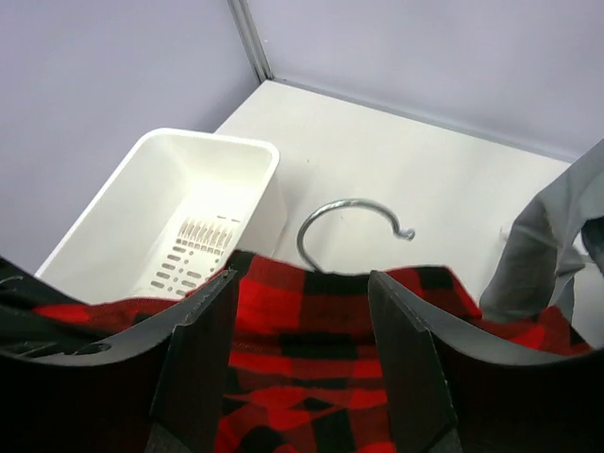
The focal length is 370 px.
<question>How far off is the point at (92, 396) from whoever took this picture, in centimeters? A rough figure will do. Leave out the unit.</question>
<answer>5</answer>
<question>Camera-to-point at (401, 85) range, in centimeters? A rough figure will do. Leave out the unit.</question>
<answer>74</answer>
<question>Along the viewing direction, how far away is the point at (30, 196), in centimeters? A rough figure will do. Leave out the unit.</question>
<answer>64</answer>
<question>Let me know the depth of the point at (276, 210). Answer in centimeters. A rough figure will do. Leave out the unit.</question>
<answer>60</answer>
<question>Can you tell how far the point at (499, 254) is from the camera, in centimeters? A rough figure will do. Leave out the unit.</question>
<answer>57</answer>
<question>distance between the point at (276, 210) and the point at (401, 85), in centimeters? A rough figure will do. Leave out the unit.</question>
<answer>38</answer>
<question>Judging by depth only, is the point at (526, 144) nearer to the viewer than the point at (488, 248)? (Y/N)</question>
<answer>N</answer>
